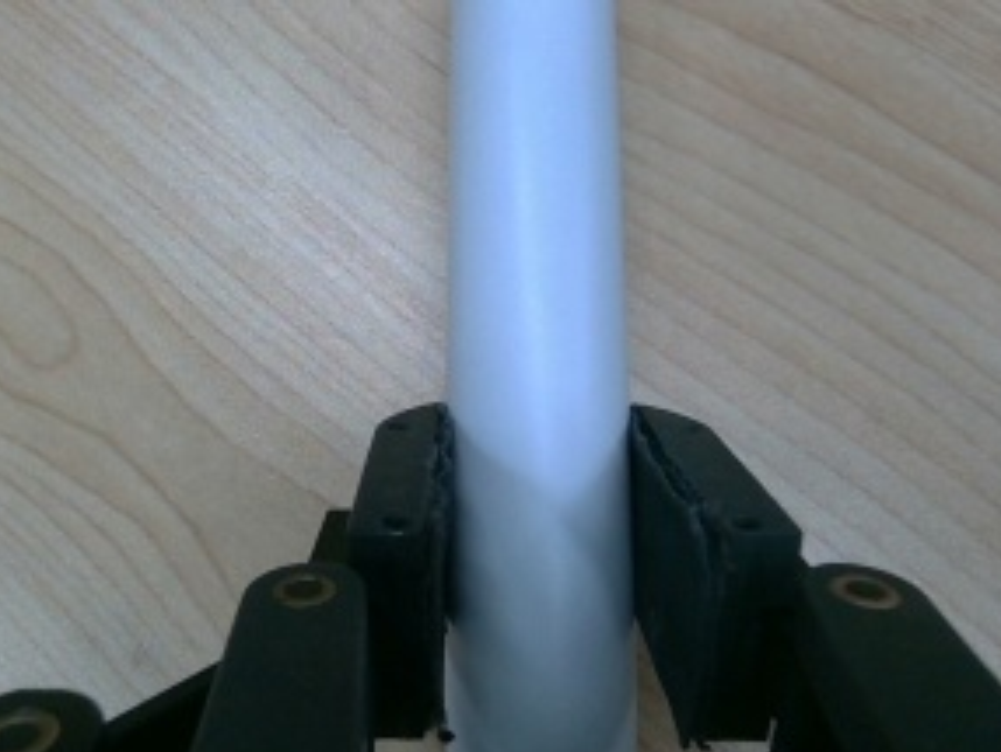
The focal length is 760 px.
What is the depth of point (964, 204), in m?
0.122
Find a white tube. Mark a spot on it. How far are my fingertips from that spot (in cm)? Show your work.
Where the fingertips would meet: at (530, 477), depth ≈ 11.2 cm
White tube: at (540, 348), depth ≈ 8.9 cm
Forward = object depth − fingertip depth = 8.9 − 11.2 = -2.3 cm
Right of the fingertips ≈ -0.1 cm
Down from the fingertips ≈ -1.7 cm
Total distance = √(forward² + right² + down²) = √((-2.3)² + (-0.1)² + (-1.7)²) = 2.9 cm
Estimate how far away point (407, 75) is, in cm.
13.0
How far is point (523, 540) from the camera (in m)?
0.086
